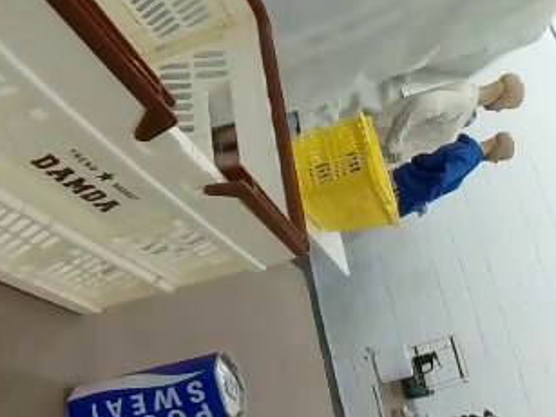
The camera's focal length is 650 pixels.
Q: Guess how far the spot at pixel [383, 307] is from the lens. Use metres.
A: Its depth is about 4.291 m.
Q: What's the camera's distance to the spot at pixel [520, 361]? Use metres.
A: The spot at pixel [520, 361] sits about 3.809 m away.
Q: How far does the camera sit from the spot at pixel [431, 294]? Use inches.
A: About 163.6 in.
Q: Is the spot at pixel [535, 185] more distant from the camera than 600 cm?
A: No
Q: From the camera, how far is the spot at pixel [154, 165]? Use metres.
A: Somewhere near 0.334 m.
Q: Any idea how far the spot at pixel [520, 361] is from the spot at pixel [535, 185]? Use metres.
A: It comes to 1.144 m.
